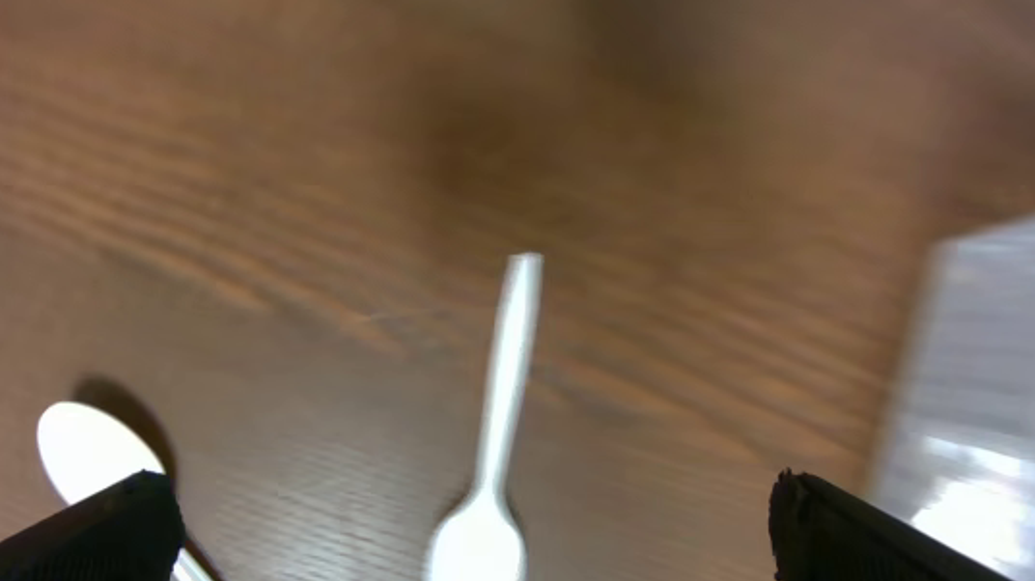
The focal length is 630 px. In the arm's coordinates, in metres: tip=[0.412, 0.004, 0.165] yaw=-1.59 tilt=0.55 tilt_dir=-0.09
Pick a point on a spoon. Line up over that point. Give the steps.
Spoon: pixel (474, 558)
Going straight down, the gripper lands at: (448, 402)
Gap right in the image: about 0.012 m
Gap up in the image: about -0.062 m
Image right, in the arm's axes = (cos(yaw), sin(yaw)) = (cos(-1.59), sin(-1.59)) = (-0.019, -1.000)
Image up, in the arm's axes = (-sin(yaw), cos(yaw)) = (1.000, -0.019)
Move = gap right * image right + gap up * image up = 0.012 * (-0.019, -1.000) + (-0.062) * (1.000, -0.019) = (-0.062, -0.011) m
Goal = tip + move = (0.412, 0.004) + (-0.062, -0.011) = (0.350, -0.007) m
Distance to move = sqrt((-0.062)^2 + (-0.011)^2) = 0.063 m
Lined up already (within 0.02 m)? 0.063 >= 0.02, so no
